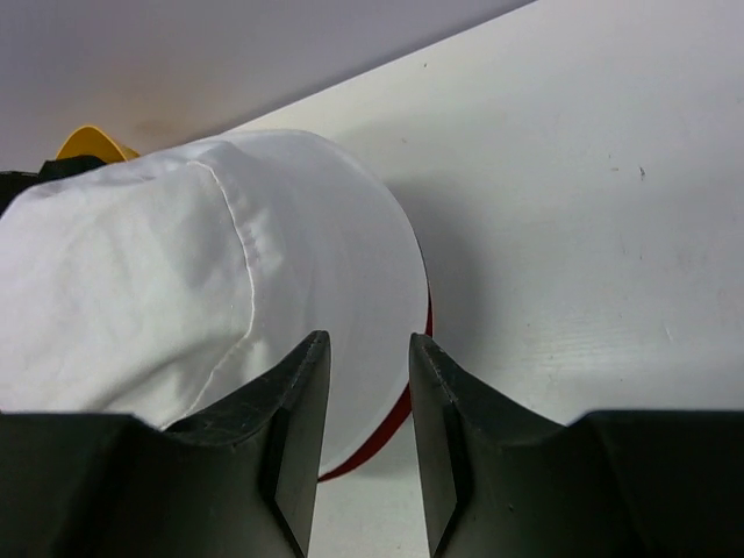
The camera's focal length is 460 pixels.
Question: Looking at the gripper, is the white hat at (164, 276) off to its left or its right? Reply in plain English.
Answer: Left.

Question: By how much should the gripper move forward to bring its tips level with the white hat at (164, 276)? Report lengths in cm. Reply in plain English.
Answer: 3.6 centimeters ahead.

